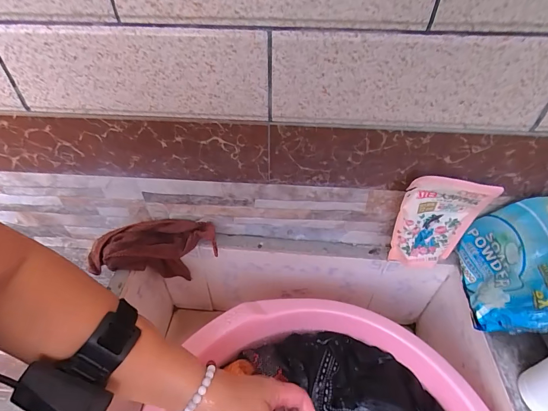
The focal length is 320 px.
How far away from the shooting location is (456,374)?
0.40m

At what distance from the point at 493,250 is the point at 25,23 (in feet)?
2.02

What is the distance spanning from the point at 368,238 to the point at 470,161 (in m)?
0.19

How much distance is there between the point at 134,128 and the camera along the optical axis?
40.4 centimetres

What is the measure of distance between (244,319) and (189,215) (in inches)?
7.49

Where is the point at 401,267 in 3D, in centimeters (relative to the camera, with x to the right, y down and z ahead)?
(20.5, 10.0, 51.3)

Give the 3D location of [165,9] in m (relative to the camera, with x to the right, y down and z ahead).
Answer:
(-0.104, -0.188, 0.306)

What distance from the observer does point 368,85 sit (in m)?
0.34

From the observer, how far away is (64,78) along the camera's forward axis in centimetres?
36.5

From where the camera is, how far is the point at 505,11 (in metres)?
0.29

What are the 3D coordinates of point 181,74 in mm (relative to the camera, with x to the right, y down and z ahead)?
(-102, -144, 350)

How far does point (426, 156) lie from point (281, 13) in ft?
0.80

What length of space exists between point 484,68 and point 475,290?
0.29 m

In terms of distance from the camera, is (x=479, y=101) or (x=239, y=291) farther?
(x=239, y=291)

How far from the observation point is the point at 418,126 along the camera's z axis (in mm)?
375

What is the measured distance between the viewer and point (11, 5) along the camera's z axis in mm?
315

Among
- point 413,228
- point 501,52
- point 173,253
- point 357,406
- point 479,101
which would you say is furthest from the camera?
point 173,253

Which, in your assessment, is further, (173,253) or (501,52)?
(173,253)

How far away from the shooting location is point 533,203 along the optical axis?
1.328 feet

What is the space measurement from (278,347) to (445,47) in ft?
1.38

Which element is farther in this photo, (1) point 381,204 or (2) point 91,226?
(2) point 91,226

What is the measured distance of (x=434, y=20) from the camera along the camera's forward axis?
0.977ft

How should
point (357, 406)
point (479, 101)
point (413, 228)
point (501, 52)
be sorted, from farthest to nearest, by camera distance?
point (413, 228), point (357, 406), point (479, 101), point (501, 52)
